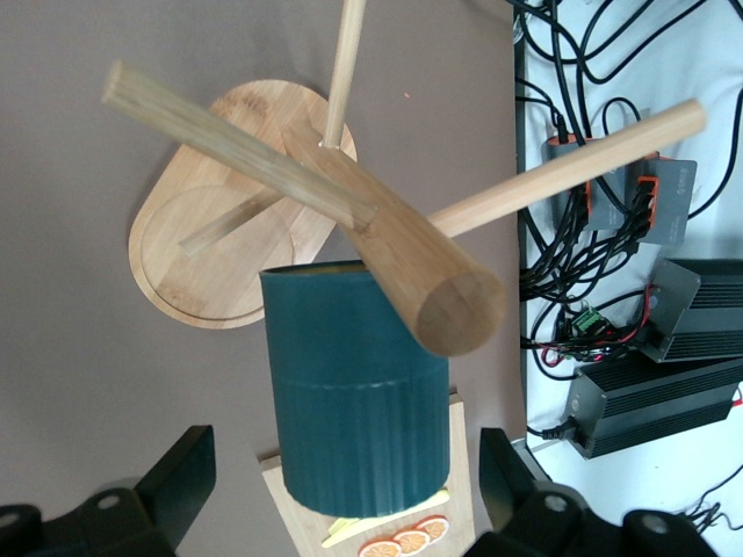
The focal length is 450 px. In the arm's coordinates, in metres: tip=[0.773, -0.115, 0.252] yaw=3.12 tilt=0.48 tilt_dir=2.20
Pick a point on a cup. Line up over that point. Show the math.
Cup: pixel (354, 393)
Where the gripper would land: (345, 450)
Error right in the picture ≈ 0.006 m
Error up in the picture ≈ 0.022 m
Picture right, in the arm's axes = (cos(yaw), sin(yaw)) = (cos(3.12), sin(3.12)) = (-1.000, 0.022)
Picture up, in the arm's axes = (-sin(yaw), cos(yaw)) = (-0.022, -1.000)
Move = error right × picture right + error up × picture up = 0.006 × (-1.000, 0.022) + 0.022 × (-0.022, -1.000) = (-0.006, -0.022) m
Target = tip + move = (0.773, -0.115) + (-0.006, -0.022) = (0.767, -0.137) m
Length of the move = √((-0.006)² + (-0.022)²) = 0.023 m
Lined up before moving (within 0.02 m)? 0.023 ≥ 0.02, so no
